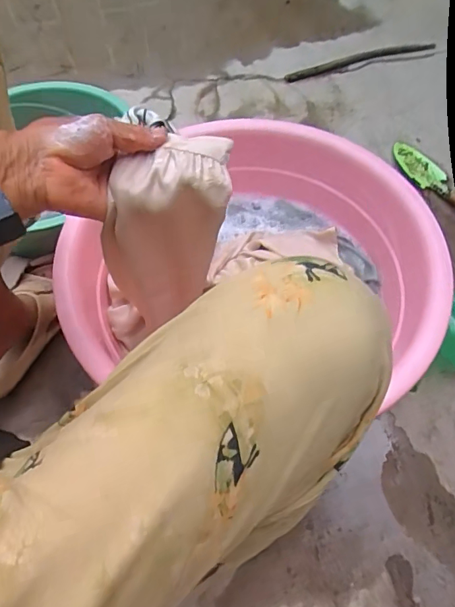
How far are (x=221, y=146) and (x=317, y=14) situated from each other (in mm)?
1033

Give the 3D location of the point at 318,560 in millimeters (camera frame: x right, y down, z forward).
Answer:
(114, 321, 572)

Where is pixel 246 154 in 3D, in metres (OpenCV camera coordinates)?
(0.029, -0.232, 0.712)

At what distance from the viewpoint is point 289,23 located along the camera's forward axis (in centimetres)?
119.1

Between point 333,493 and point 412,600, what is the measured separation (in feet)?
0.47

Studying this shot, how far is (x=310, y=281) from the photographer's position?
0.25 metres

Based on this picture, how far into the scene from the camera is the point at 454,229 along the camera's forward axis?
0.83 m

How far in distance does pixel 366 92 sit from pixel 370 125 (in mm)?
98

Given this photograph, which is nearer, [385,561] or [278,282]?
[278,282]

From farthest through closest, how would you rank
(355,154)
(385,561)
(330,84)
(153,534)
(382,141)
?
(330,84)
(382,141)
(355,154)
(385,561)
(153,534)

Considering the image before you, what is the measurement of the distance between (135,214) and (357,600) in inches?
20.32

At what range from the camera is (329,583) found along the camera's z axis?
0.56 meters

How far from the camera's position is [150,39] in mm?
1202

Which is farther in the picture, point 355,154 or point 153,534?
point 355,154

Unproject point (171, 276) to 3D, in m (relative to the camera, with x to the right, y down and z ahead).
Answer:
(-0.055, -0.027, 0.449)

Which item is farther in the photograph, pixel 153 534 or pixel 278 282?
pixel 278 282

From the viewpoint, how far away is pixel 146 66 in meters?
1.25

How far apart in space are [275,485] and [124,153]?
0.943 feet

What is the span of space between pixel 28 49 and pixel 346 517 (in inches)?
47.86

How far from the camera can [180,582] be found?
9.34 inches

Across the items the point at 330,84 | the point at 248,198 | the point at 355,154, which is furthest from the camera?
the point at 330,84

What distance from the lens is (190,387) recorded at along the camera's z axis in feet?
0.77

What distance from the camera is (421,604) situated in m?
0.55
